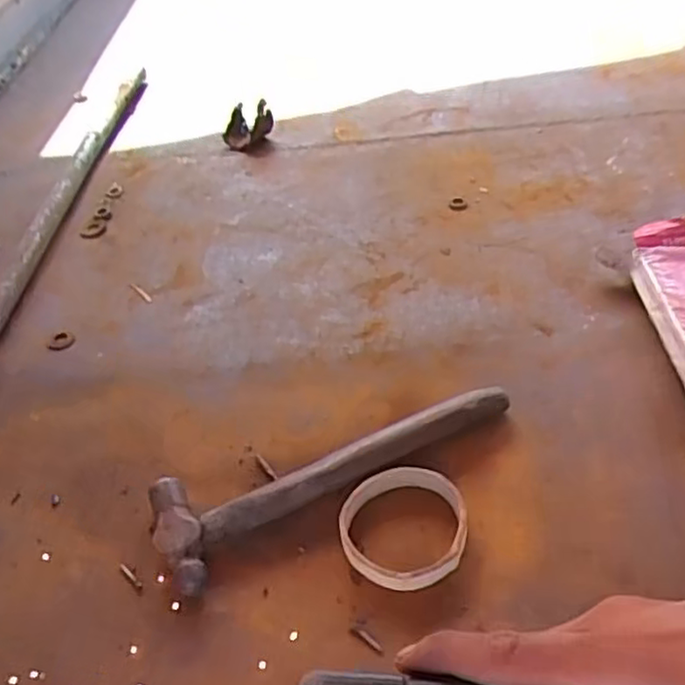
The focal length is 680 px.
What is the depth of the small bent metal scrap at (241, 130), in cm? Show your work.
Edge pixels: (241, 102), (241, 151)
Real span parallel to the image plane ~ 6.5 cm
Apparent span = 151 - 102 = 49 px
Depth = focal length * real span / apparent span = 680 * 6.5 / 49 = 90.2 cm
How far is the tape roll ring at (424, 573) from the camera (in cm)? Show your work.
Edge pixels: (338, 528), (467, 528)
Real span parallel to the image plane ~ 9.1 cm
Apparent span = 467 - 338 = 129 px
Depth = focal length * real span / apparent span = 680 * 9.1 / 129 = 48.0 cm
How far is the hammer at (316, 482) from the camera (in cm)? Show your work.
Edge pixels: (175, 584), (502, 389)
Real span parallel to the image plane ~ 29.4 cm
Apparent span = sqrt((502 - 175)**2 + (584 - 389)**2) = 381 px
Depth = focal length * real span / apparent span = 680 * 29.4 / 381 = 52.5 cm
